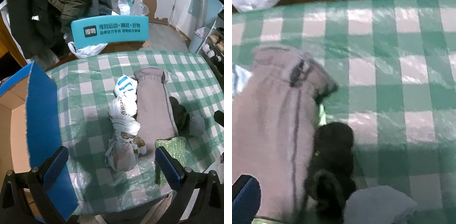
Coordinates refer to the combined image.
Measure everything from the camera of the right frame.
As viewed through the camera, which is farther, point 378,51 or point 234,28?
point 234,28

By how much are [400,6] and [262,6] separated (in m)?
0.30

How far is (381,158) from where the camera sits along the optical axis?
253 mm

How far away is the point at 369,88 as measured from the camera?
0.29 m

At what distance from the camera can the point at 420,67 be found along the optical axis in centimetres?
28.8

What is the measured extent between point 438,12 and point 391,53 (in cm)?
9.1

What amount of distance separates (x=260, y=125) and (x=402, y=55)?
0.586ft

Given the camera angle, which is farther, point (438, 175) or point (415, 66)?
point (415, 66)

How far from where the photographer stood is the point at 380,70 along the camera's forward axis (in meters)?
0.29

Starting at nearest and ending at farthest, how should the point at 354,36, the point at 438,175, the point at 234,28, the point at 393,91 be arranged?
the point at 438,175
the point at 393,91
the point at 354,36
the point at 234,28

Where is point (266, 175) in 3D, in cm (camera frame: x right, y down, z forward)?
(-7.1, 5.7, 22.3)

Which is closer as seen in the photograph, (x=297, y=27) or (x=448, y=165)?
(x=448, y=165)

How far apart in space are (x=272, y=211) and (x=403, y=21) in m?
0.26

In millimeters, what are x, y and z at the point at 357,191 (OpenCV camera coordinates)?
(10, 63, 199)

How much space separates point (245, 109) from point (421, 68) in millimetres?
197

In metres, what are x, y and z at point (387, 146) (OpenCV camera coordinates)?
(0.044, 0.035, 0.258)

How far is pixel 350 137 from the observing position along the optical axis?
0.25m

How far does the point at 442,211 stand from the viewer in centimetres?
21.7

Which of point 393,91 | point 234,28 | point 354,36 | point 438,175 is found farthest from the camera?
point 234,28

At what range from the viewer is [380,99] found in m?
0.28

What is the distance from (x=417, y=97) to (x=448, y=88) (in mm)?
38

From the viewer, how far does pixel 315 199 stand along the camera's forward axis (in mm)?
208

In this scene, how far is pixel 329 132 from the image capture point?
0.25m
